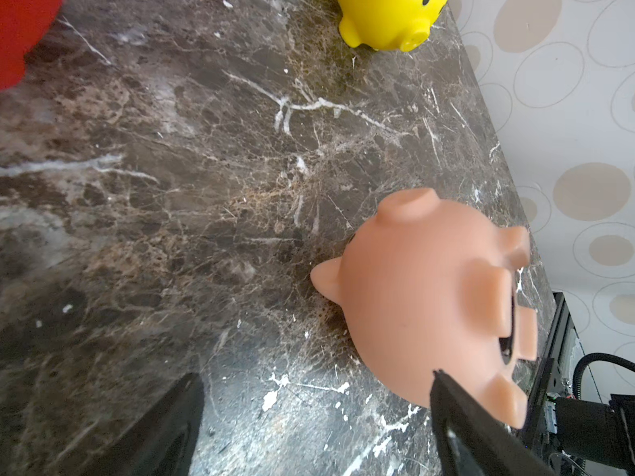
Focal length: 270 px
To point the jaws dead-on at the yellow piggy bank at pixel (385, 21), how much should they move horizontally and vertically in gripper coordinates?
right by 65 mm, then up by 140 mm
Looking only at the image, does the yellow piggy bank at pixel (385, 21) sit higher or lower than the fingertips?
higher
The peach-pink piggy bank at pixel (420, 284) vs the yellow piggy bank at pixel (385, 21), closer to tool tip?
the peach-pink piggy bank
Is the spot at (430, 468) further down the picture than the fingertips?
yes
